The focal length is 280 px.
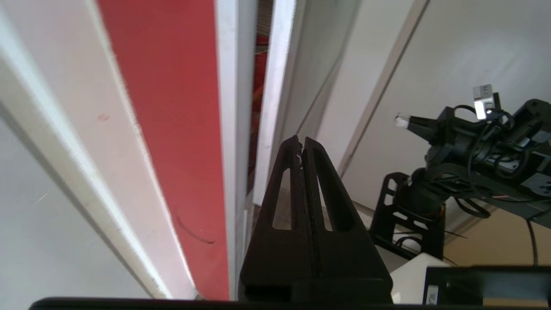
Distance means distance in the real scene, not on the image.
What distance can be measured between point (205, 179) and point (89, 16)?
0.255 metres

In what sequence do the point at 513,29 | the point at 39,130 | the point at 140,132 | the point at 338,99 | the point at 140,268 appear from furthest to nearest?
the point at 338,99 → the point at 513,29 → the point at 140,268 → the point at 140,132 → the point at 39,130

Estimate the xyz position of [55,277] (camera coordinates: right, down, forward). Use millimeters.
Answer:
(-339, 184, 426)

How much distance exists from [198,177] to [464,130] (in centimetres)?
44.4

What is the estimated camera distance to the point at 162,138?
422mm

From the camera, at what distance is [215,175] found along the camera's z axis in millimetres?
423

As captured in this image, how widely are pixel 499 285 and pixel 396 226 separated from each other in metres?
0.378

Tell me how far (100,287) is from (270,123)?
0.470 meters

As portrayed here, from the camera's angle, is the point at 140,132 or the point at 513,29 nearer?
the point at 140,132

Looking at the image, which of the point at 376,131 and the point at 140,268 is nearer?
the point at 140,268

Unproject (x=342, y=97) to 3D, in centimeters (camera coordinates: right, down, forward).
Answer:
(25.5, -23.4, 107.2)

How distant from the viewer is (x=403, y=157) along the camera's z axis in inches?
46.14

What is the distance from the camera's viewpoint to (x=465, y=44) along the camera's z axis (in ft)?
2.655

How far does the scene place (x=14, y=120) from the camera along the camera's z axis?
308mm

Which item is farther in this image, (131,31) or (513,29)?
(513,29)

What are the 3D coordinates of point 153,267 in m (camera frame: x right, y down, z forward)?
(-0.279, 0.248, 0.632)

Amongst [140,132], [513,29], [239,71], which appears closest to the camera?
[239,71]

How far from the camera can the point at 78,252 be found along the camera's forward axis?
44.7 cm

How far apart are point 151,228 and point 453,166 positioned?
58.2 cm

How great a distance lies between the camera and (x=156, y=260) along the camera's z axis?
2.055ft

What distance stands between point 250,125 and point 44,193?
0.285 m

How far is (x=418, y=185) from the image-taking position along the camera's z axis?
0.584m

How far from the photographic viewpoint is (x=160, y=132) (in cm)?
41.2
